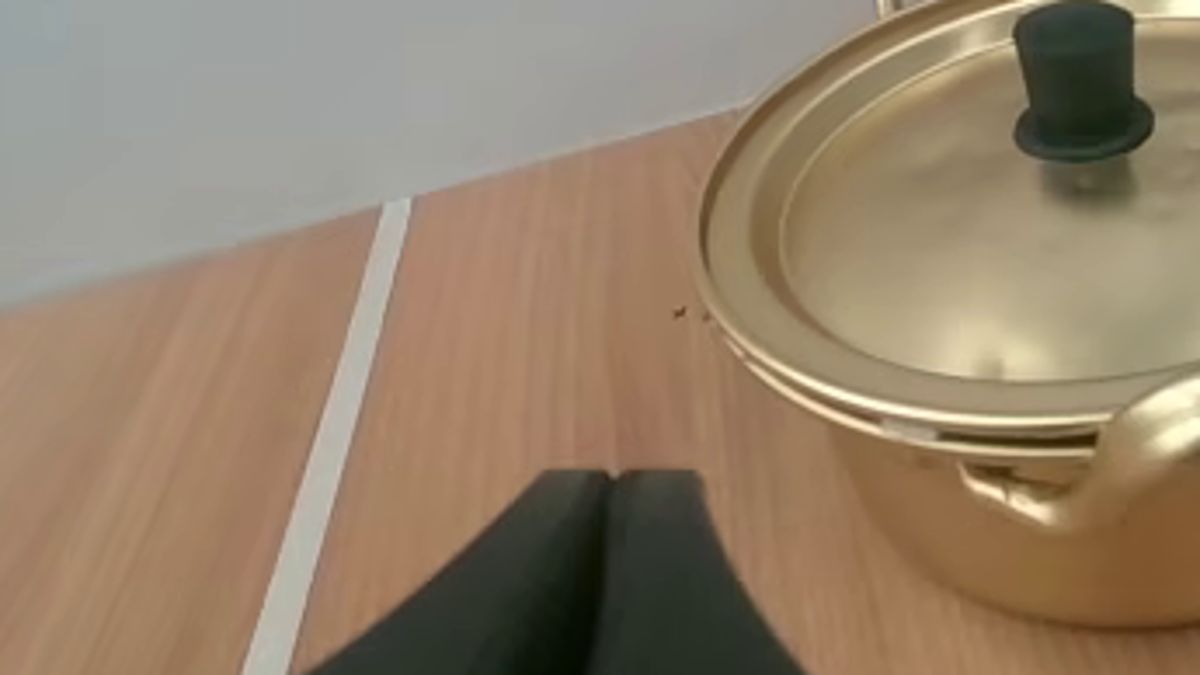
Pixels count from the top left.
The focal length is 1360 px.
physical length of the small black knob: 32 mm
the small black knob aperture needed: 20 mm
